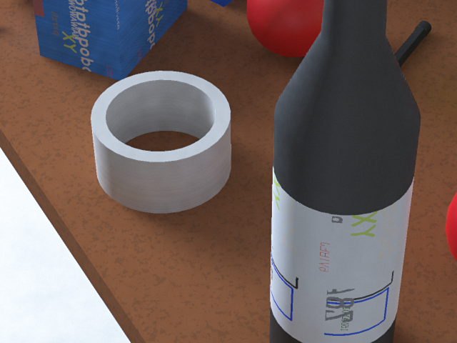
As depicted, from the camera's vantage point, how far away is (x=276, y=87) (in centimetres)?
96.8

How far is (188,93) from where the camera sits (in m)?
0.902

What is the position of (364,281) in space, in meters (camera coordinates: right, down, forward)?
(0.074, 0.060, 0.693)

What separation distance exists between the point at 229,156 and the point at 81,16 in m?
0.165

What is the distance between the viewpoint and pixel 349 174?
0.635 m

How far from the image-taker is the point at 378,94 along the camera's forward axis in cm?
62.2

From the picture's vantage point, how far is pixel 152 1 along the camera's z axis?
0.979 m

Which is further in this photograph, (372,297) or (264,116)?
(264,116)

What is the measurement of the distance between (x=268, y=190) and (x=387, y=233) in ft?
0.718

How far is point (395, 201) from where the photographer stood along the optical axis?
662 mm

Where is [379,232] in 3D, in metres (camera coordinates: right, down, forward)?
(0.080, 0.032, 0.670)

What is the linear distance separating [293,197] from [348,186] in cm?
3.6

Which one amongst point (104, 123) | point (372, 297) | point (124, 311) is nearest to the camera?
point (372, 297)

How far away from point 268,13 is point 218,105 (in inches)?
4.35

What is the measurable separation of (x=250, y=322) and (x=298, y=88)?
0.699ft

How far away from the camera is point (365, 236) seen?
66.8 cm

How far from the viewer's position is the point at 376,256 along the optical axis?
26.88 inches

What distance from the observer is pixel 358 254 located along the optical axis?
676mm

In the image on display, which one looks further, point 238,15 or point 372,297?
point 238,15

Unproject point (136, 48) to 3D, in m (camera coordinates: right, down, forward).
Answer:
(-0.071, -0.095, 0.979)

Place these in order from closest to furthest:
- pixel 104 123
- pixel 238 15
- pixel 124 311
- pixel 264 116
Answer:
pixel 124 311
pixel 104 123
pixel 264 116
pixel 238 15

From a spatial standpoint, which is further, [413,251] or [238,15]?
[238,15]

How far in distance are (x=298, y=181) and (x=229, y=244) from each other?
20.3 cm
